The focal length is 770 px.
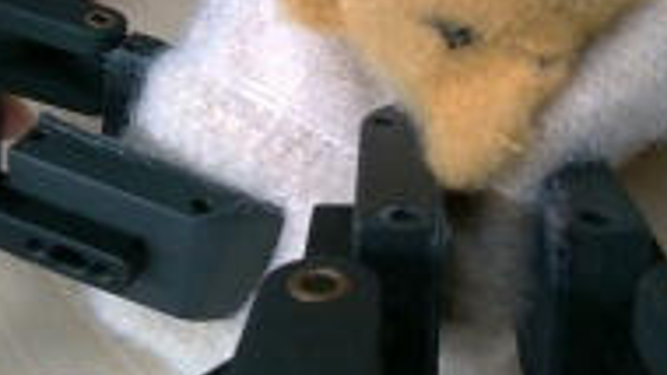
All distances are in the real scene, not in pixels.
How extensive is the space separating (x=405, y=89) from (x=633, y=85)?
27 millimetres

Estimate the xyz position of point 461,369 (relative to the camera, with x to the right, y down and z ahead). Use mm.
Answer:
(16, 22, 97)

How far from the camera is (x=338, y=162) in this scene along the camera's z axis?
0.10 m

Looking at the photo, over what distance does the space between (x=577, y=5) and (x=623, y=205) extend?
2.3 centimetres

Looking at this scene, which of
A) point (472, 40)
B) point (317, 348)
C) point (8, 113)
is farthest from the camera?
point (8, 113)

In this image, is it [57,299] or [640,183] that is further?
[57,299]

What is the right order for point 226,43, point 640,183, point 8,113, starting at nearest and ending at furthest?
1. point 226,43
2. point 640,183
3. point 8,113

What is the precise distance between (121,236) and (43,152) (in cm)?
1.4

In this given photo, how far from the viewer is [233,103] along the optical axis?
0.11 m

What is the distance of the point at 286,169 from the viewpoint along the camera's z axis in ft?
0.35

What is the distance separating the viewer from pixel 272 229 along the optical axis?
10.4 centimetres

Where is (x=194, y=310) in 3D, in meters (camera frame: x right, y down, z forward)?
(-0.019, 0.016, 0.108)

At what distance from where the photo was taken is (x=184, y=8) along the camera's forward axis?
23.0 centimetres

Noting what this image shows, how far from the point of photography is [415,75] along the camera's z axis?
0.09 meters

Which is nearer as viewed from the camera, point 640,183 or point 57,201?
point 57,201

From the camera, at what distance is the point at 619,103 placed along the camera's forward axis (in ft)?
0.28

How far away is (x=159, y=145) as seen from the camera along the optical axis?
0.12 meters

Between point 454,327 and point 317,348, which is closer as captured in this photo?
point 317,348

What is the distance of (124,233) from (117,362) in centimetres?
12.4

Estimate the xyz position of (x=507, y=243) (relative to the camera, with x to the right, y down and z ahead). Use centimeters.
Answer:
(2.1, 0.7, 9.1)

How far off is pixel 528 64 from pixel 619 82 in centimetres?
1.1

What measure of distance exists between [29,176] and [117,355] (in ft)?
0.40

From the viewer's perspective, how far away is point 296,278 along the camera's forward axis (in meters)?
0.07
